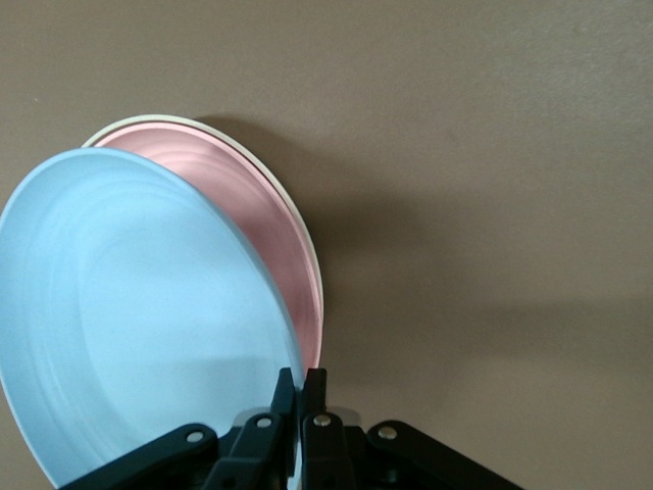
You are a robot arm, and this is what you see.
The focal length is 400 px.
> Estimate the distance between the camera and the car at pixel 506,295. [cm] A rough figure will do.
Not in the image
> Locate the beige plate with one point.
296,213
